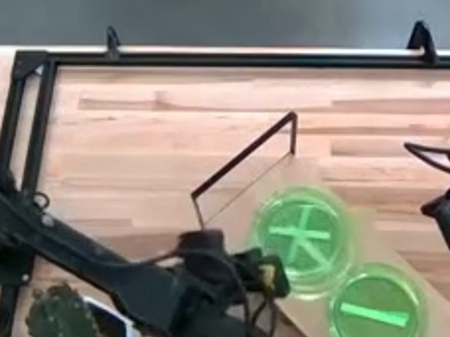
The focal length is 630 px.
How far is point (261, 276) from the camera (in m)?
0.791
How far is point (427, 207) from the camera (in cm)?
86.2
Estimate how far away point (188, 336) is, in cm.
70.6
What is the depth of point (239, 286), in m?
0.820
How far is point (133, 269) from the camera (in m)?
0.683
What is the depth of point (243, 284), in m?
0.820
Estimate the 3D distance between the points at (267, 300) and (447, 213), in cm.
24.8
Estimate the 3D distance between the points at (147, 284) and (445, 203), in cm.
35.9
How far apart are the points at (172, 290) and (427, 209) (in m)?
0.375
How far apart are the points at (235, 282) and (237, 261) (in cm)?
3.5
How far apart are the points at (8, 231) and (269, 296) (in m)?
0.325
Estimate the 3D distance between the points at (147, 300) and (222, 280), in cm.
14.3
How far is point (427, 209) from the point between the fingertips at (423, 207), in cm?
1.2
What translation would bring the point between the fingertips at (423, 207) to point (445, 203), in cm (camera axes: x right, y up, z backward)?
-0.5, 1.4, 12.5
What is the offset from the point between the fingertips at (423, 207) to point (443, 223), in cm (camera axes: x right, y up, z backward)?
-0.8, -0.9, 12.5
